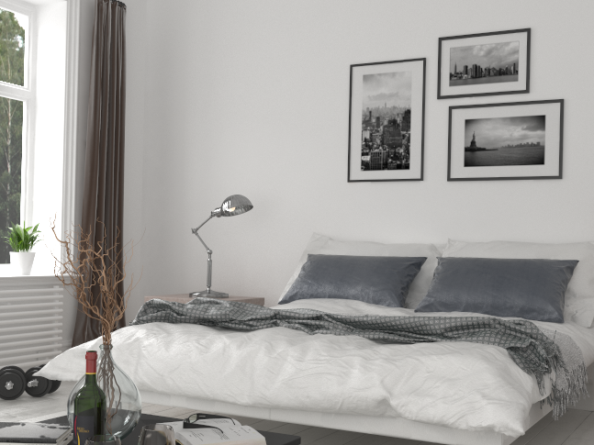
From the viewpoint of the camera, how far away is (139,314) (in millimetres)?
4021

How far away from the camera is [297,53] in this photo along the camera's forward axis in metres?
5.85

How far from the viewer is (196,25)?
6.29 metres

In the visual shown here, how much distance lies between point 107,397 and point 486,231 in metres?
3.38

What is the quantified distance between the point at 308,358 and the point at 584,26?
9.78 feet

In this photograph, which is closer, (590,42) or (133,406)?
(133,406)

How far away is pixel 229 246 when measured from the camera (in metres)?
6.06

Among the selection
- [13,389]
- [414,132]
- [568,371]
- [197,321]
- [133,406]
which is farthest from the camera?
[414,132]

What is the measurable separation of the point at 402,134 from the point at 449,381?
9.29ft

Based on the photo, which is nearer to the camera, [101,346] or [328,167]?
[101,346]

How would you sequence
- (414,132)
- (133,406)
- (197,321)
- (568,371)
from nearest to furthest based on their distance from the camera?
(133,406) → (568,371) → (197,321) → (414,132)

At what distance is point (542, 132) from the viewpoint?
5004 mm

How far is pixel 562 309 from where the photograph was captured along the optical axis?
14.0 feet

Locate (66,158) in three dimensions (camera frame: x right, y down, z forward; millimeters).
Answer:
(-1629, -453, 5785)

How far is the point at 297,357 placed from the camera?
3.17 metres

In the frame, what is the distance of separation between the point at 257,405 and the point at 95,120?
333 centimetres

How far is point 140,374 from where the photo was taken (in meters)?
3.44

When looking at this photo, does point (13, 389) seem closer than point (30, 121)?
Yes

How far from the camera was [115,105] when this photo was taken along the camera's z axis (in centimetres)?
601

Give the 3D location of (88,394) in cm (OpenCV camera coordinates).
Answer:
(-52, 43, 204)

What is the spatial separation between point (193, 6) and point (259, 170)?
1.42 meters

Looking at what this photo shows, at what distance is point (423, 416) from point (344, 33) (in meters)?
3.50

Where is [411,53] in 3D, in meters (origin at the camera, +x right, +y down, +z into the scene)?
(0.76, -1.12, 5.44)
